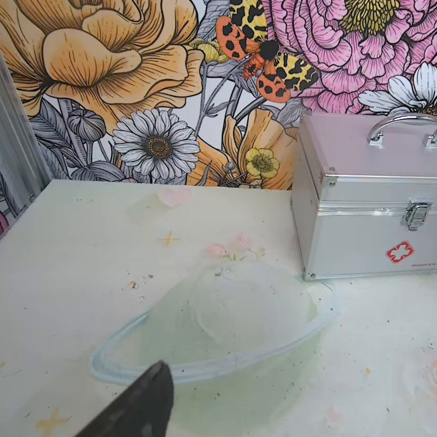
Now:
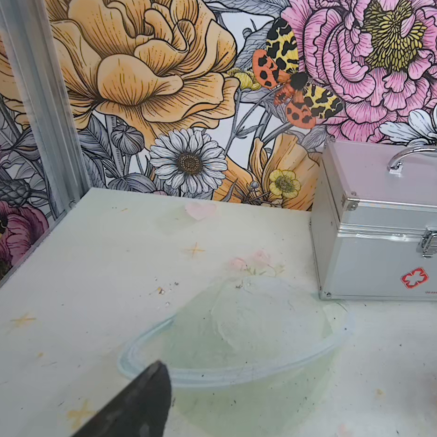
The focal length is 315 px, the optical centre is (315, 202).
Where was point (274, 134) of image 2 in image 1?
[246, 110]
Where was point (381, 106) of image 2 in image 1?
[359, 74]
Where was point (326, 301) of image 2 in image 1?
[310, 282]
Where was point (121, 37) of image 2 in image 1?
[65, 8]
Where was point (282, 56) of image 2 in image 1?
[248, 23]
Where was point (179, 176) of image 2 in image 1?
[148, 162]
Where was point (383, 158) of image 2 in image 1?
[363, 129]
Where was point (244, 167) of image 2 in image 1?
[217, 147]
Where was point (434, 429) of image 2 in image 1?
[425, 403]
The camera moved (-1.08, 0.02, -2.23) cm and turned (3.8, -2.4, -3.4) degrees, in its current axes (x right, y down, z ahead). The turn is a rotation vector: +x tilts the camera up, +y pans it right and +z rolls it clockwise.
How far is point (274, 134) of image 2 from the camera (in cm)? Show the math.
Match in image 1: (246, 110)
Lens distortion: small, but non-square pixels can throw off triangulation
Depth by eye ≈ 53.0 cm
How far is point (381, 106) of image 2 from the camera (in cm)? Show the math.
Match in image 1: (359, 74)
Lens distortion: small, but non-square pixels can throw off triangulation
Depth by eye ≈ 51.5 cm
